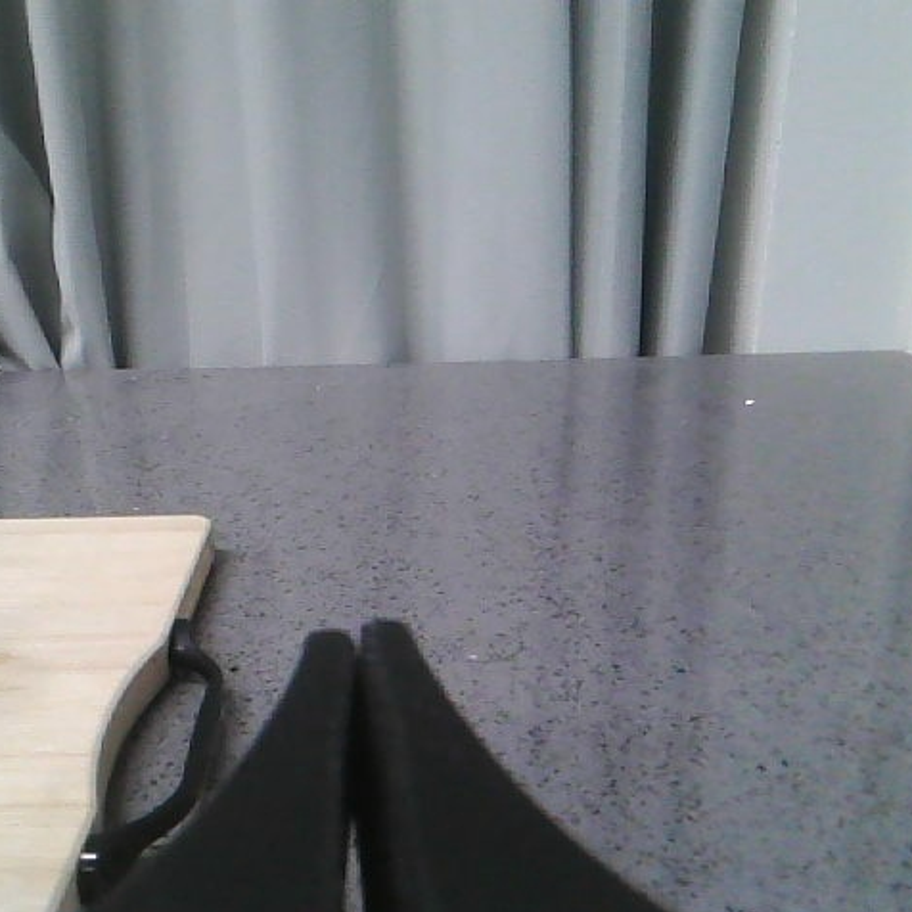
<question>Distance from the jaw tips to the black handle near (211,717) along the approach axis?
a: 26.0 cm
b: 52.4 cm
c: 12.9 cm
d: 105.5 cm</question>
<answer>c</answer>
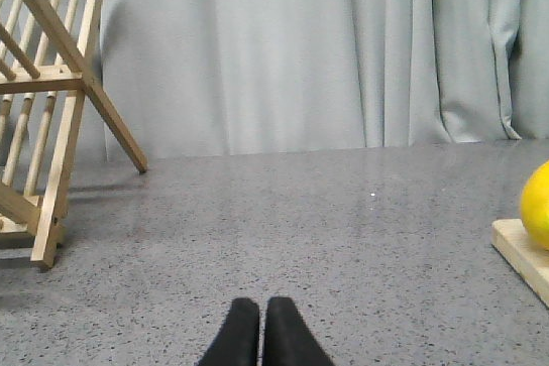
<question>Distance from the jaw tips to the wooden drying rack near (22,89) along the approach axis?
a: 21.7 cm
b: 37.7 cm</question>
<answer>b</answer>
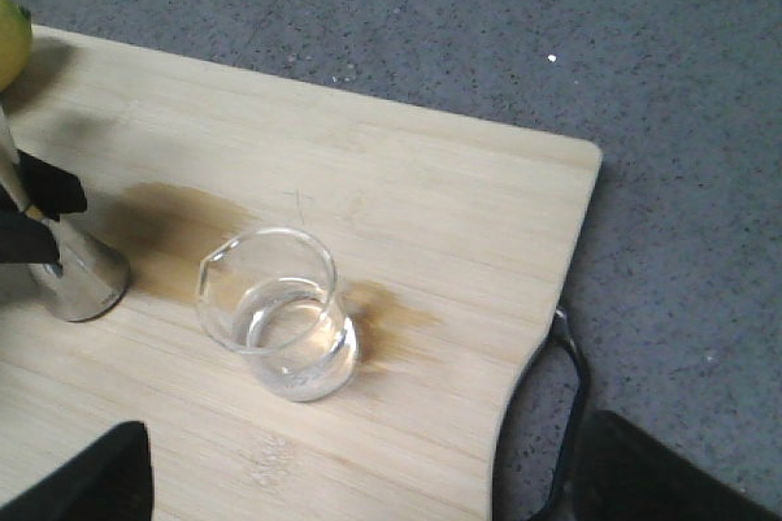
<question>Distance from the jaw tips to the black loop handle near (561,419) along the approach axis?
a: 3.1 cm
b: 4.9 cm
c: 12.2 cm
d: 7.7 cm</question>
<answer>c</answer>
